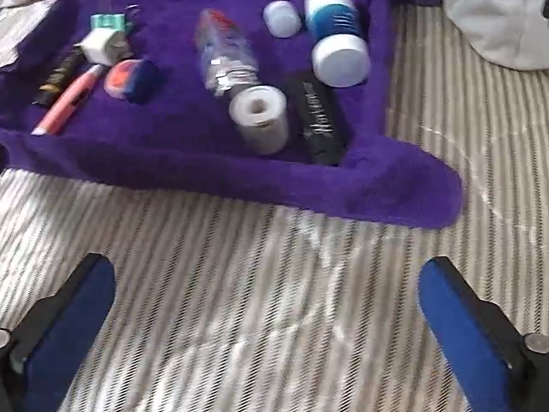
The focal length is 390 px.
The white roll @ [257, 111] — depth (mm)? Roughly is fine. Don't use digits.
Two hundred thirty-one millimetres

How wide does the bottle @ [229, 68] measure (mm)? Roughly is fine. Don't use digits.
Thirty-five millimetres

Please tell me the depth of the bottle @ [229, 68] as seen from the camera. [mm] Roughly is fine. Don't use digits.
Two hundred forty-four millimetres

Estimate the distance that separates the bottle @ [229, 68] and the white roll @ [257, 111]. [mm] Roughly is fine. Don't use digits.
Thirty-seven millimetres

